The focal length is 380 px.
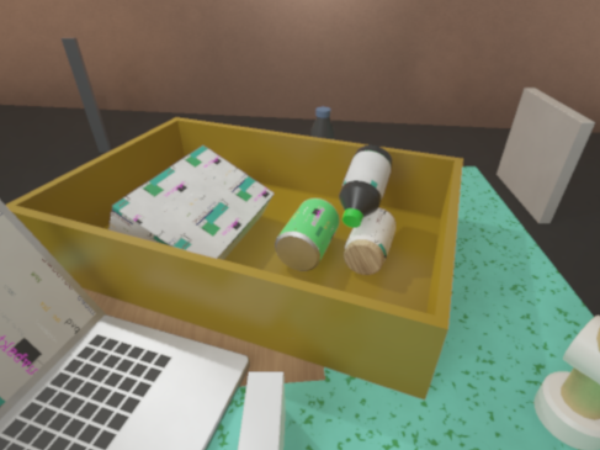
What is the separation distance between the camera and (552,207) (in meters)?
2.14

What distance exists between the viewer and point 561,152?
2.01 meters

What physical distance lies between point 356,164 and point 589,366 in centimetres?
39.0

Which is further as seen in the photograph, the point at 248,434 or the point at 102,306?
the point at 102,306

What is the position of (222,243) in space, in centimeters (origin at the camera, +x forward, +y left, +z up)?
(56.0, 11.5, -2.7)

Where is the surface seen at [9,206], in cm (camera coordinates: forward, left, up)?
(53.9, 40.9, 2.6)

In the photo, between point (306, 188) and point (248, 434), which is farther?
point (306, 188)

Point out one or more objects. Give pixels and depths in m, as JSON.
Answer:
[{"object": "bottle", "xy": [365, 184], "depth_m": 0.573}, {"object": "jar", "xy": [370, 243], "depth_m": 0.553}, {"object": "box", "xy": [194, 206], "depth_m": 0.582}]

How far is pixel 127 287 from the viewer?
52.5cm

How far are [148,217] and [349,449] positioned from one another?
384mm

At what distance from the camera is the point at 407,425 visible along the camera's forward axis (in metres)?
0.40

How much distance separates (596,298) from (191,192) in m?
1.93

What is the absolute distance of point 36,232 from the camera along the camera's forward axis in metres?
0.53

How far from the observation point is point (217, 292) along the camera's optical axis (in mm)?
454

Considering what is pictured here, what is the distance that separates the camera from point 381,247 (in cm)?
56.2

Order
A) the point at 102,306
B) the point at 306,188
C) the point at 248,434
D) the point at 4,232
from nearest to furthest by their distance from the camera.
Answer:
the point at 248,434, the point at 4,232, the point at 102,306, the point at 306,188

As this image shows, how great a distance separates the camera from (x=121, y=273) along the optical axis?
51.0 cm

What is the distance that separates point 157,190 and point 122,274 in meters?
0.13
